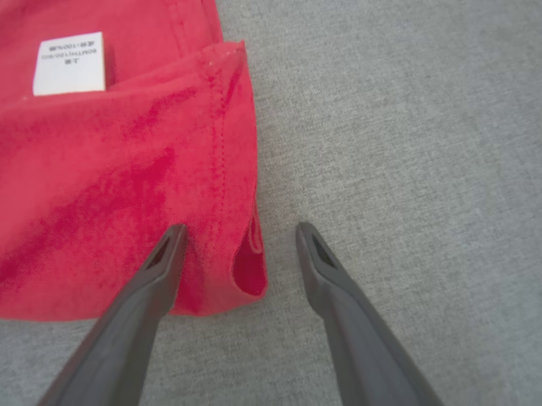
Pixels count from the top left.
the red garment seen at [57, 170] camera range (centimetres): 10.4
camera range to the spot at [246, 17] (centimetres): 13.4
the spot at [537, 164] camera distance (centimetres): 11.6
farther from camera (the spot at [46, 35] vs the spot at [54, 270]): spot at [46, 35]
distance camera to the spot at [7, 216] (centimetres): 9.9
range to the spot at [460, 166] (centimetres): 11.3
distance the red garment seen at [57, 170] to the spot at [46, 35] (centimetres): 8.3
